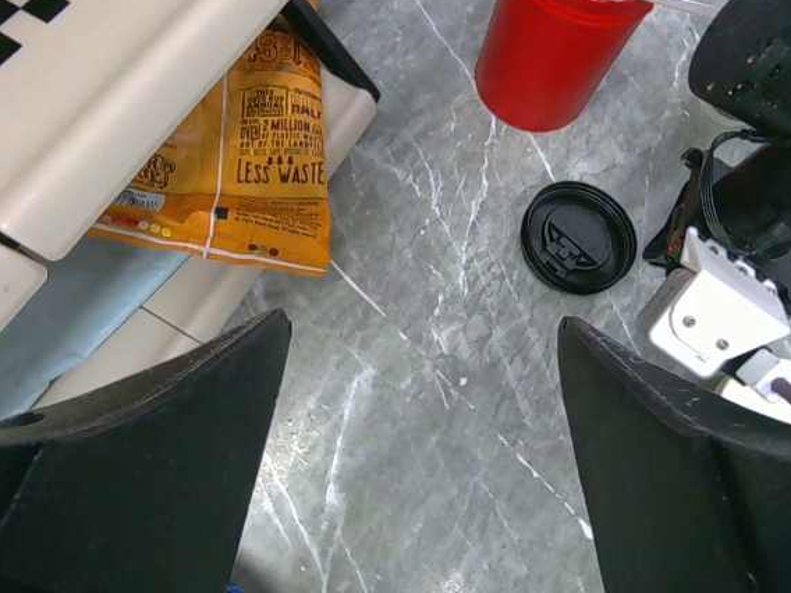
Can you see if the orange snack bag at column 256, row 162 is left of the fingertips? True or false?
true
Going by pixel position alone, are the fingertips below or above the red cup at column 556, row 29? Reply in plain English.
The fingertips appear below the red cup at column 556, row 29 in the photo.
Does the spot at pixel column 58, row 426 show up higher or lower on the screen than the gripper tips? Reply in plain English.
In the picture, the spot at pixel column 58, row 426 appears lower than the gripper tips.
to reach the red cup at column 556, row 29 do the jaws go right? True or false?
true
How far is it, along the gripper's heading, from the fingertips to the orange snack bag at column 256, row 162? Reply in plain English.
The remaining forward travel before the fingers are even with the orange snack bag at column 256, row 162 is 21.2 cm.
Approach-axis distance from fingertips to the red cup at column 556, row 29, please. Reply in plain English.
The axial distance from the jaws to the red cup at column 556, row 29 is 27.6 cm.
